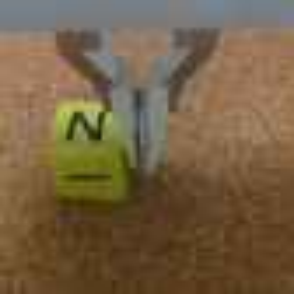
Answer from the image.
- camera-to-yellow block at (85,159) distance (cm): 16.3
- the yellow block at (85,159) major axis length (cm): 4.6
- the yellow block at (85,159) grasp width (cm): 3.3
